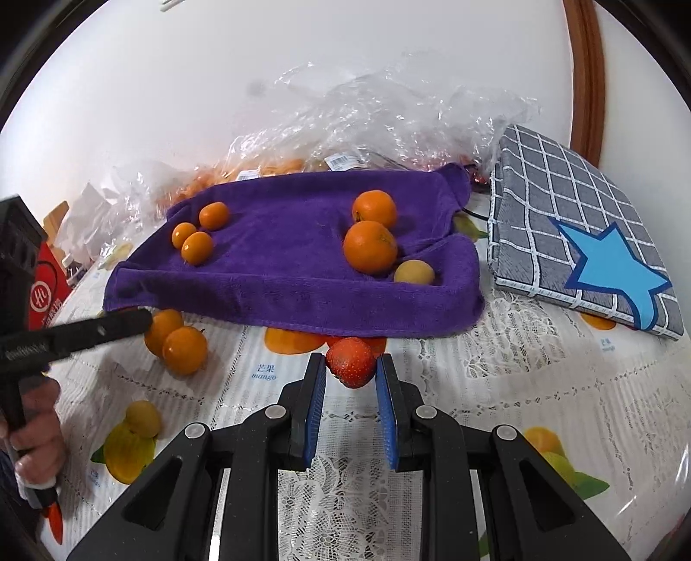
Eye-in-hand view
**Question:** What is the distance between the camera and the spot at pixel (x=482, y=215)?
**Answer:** 26.6 centimeters

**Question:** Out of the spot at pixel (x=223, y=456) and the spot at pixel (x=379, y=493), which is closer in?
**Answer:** the spot at pixel (x=223, y=456)

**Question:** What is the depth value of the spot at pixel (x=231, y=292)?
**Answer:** 17.1 centimeters

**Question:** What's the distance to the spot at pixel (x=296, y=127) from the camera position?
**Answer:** 37.5 centimeters

